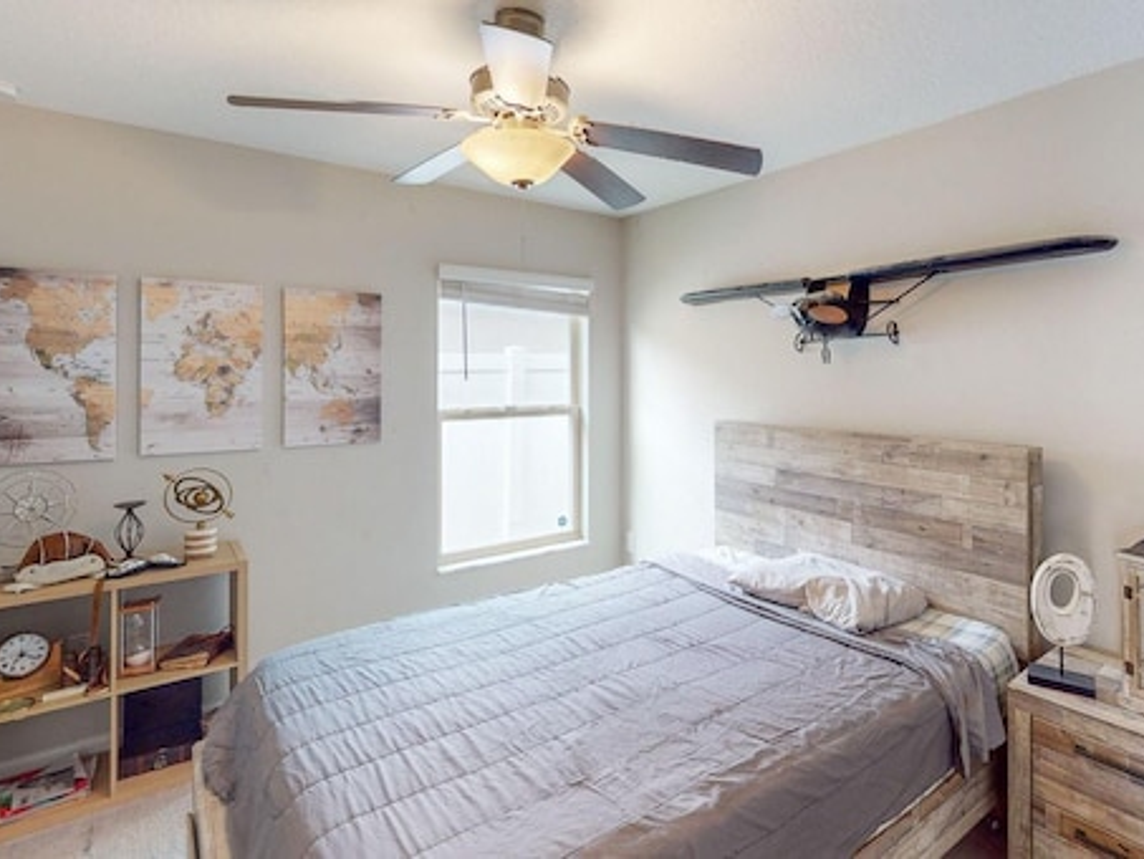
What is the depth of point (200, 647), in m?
2.574
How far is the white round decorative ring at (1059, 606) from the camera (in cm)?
197.9
